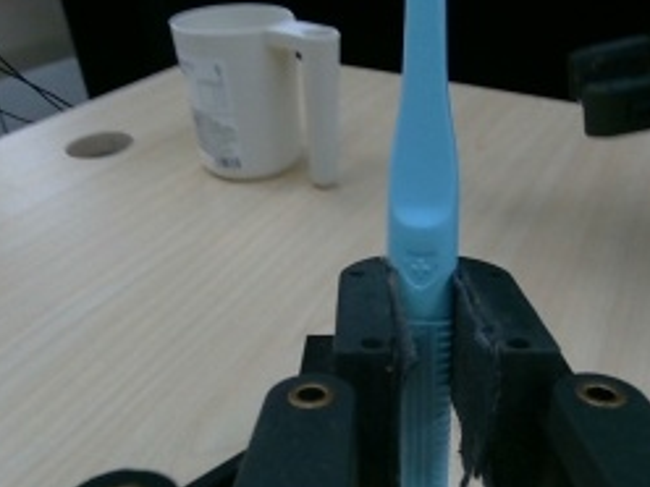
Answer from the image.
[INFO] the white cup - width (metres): 0.09
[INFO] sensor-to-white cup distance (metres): 0.33
